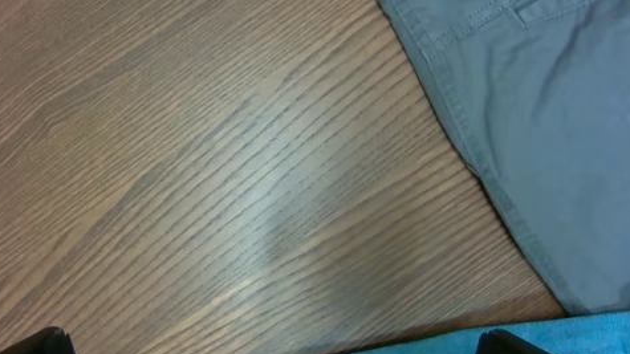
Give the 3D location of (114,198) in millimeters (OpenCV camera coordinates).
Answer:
(-170, 18, 350)

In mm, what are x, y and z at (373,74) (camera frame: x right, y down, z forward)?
(46, -82, 355)

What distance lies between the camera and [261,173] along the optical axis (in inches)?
13.84

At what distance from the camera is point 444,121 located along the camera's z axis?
347 mm

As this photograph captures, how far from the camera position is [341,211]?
13.79 inches

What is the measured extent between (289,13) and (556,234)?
0.267 m

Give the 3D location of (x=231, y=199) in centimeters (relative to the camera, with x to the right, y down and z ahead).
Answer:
(-6.9, 1.9, 35.1)

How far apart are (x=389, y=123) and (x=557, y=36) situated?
0.135 meters

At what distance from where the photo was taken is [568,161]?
1.094ft

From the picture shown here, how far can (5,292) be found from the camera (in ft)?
1.134

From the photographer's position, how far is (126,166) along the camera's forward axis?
1.153 ft

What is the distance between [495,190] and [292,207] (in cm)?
15.5

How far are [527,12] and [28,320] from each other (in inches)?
18.63

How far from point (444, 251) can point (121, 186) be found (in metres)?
0.271

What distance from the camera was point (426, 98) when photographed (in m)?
0.355

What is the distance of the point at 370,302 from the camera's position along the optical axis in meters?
0.347

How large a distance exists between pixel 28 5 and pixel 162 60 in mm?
132

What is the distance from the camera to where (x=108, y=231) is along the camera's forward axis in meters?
0.349
